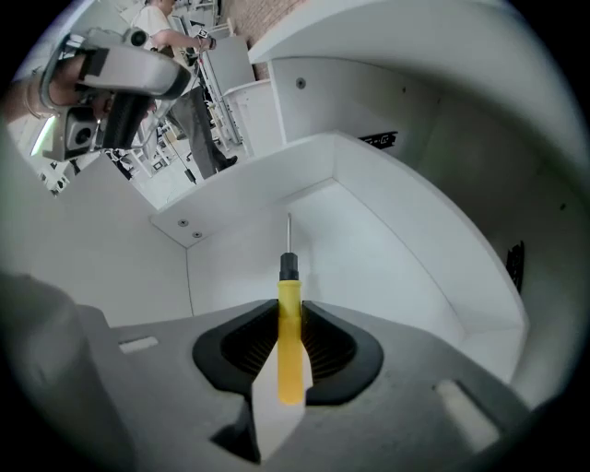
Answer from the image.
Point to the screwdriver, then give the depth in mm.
290,333, 99 millimetres

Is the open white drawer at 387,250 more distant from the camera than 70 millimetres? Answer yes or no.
Yes.

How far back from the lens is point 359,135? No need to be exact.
209 millimetres.

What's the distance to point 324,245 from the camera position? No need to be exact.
176 millimetres.

